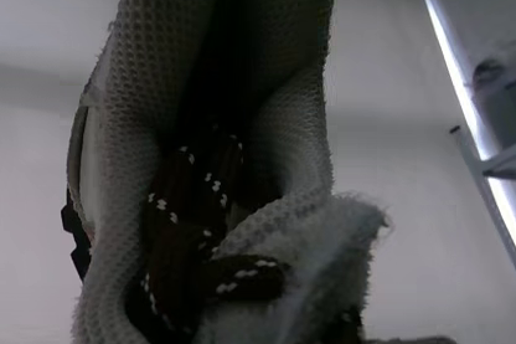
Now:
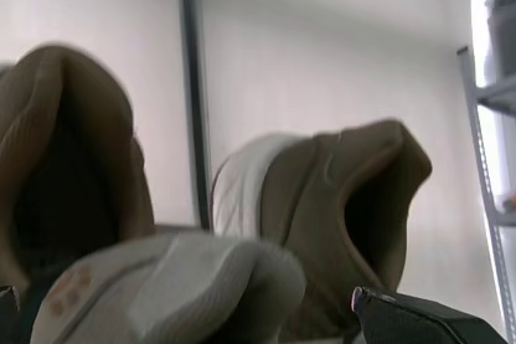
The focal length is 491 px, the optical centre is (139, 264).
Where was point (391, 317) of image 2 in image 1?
on the gripper
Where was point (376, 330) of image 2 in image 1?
on the gripper
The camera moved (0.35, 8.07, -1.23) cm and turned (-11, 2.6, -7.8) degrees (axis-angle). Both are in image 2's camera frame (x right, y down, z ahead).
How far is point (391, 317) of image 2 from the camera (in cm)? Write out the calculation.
Same point in image 1: it moves with the camera, so can't triangulate
Estimated depth ≈ 9.1 cm
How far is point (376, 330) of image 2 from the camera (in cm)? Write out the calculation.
Same point in image 1: it moves with the camera, so can't triangulate
Estimated depth ≈ 9.8 cm
